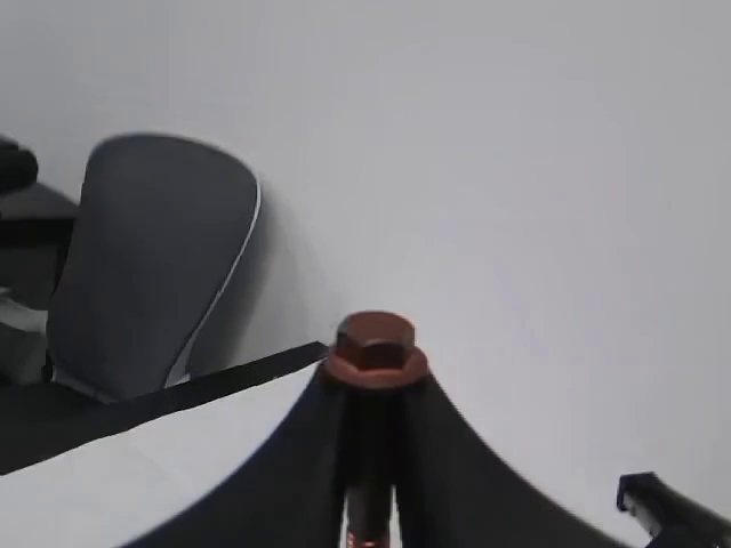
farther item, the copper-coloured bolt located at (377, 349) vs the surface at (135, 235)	the surface at (135, 235)
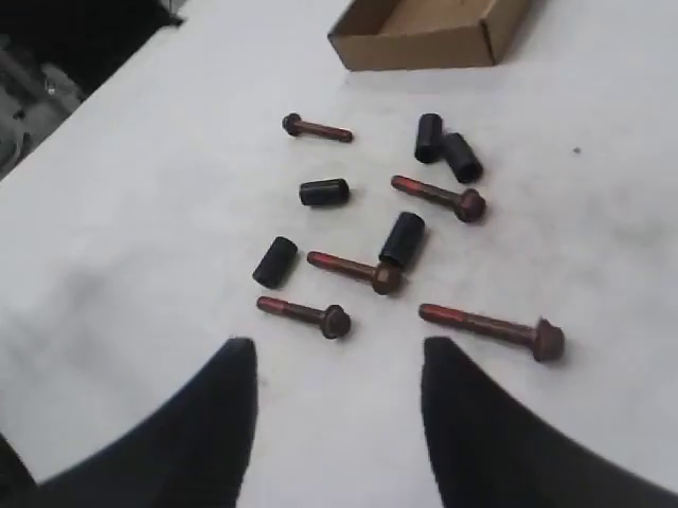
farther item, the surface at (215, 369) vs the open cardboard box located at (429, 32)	the open cardboard box located at (429, 32)
